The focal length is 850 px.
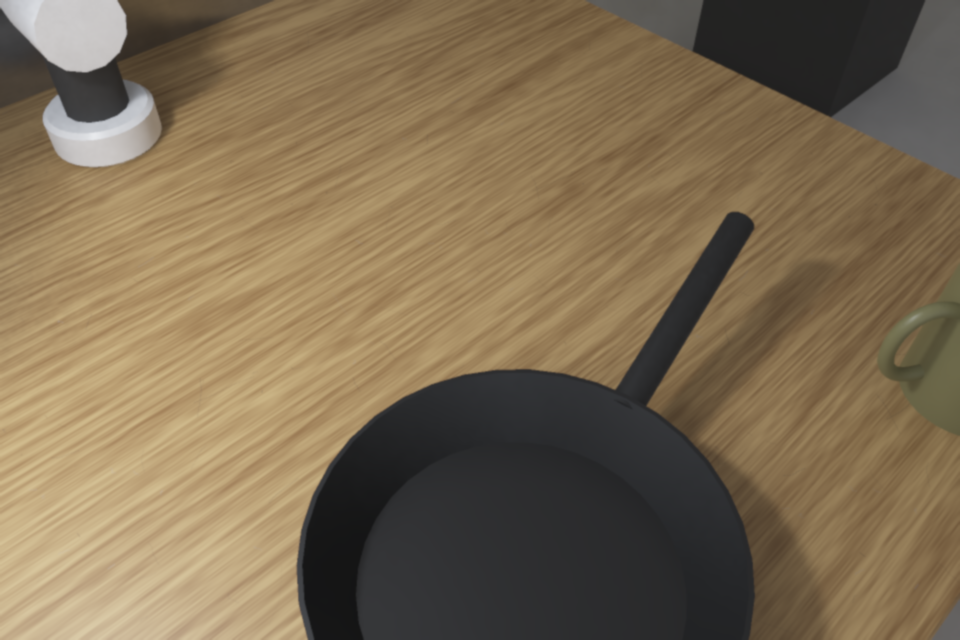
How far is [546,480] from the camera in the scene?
0.53 m

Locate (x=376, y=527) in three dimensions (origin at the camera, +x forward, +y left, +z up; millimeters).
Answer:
(505, 61, -123)

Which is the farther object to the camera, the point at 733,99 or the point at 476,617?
the point at 733,99

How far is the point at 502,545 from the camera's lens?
49.8 cm

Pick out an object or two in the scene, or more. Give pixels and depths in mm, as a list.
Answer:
- mug (929, 358): 550 mm

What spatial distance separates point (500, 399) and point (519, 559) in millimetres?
99

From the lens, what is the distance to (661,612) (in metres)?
0.47

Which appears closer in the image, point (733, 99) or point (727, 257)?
point (727, 257)

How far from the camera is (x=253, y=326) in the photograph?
617mm

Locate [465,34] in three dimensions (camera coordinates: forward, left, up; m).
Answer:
(0.897, 0.015, 0.300)

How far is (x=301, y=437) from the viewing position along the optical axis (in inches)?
21.76

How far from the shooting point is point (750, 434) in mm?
558

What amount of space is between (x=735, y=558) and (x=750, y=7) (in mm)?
2027

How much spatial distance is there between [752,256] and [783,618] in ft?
0.97

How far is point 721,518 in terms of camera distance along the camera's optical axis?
18.67 inches

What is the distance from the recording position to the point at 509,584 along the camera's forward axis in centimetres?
48.2

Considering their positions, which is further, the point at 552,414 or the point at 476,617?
the point at 552,414

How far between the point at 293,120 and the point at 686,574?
53.4 cm
